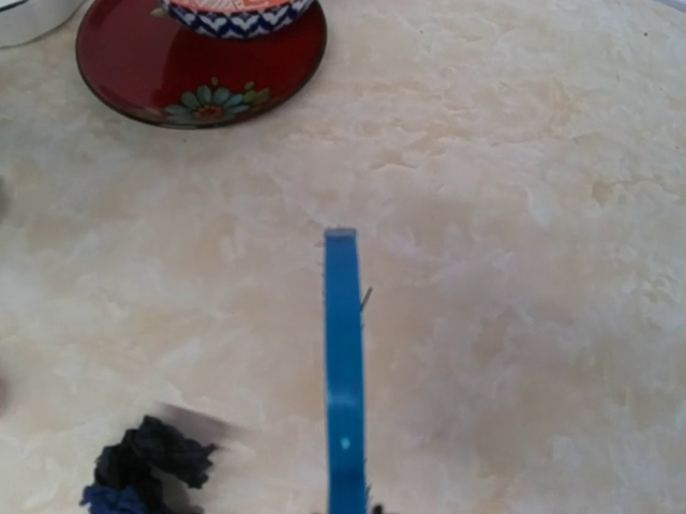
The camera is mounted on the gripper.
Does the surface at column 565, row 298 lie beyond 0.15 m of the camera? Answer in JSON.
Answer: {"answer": true}
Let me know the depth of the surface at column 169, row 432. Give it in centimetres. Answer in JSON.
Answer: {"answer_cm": 23.0}
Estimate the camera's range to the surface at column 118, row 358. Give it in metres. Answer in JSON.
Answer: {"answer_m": 0.258}
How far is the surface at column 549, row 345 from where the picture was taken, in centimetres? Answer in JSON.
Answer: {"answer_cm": 28.7}
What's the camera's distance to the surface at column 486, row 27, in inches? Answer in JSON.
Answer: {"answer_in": 15.0}
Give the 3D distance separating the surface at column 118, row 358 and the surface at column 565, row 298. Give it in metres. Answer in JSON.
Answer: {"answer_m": 0.244}
